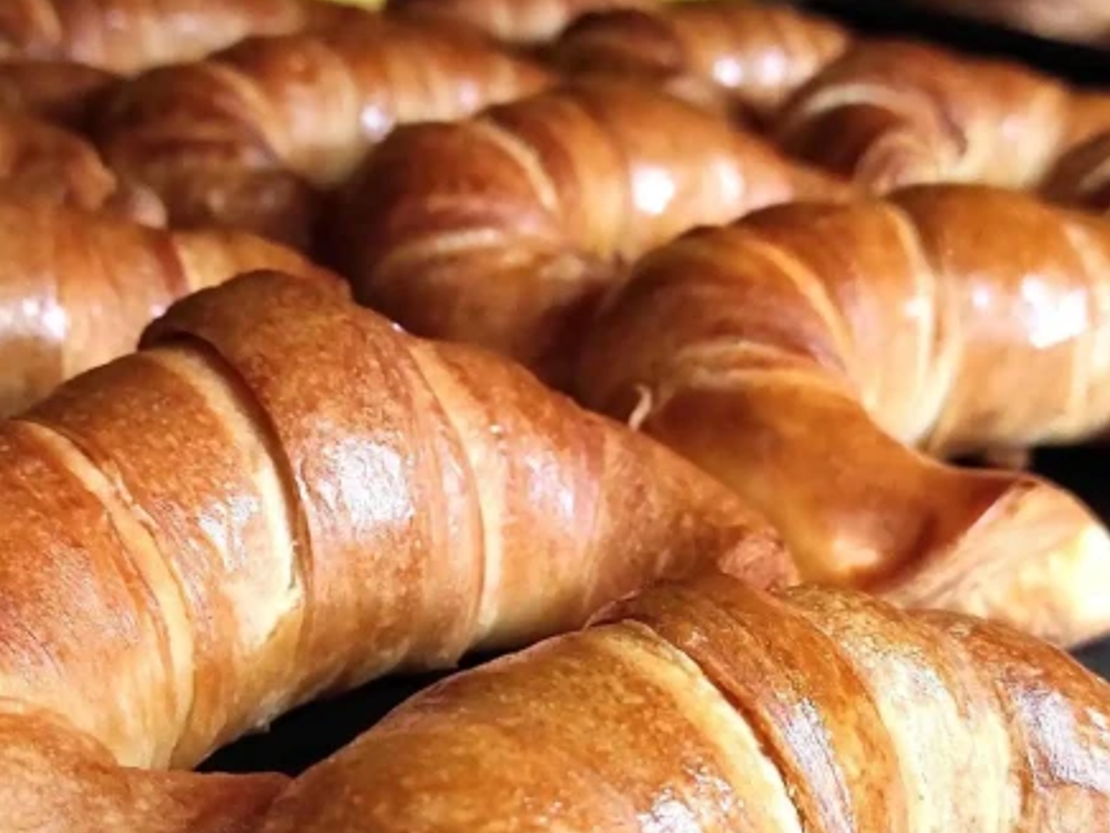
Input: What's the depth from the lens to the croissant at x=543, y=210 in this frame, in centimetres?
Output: Depth: 47.5 cm.
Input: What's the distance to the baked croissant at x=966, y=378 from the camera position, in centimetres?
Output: The camera is 45.4 cm from the baked croissant at x=966, y=378.
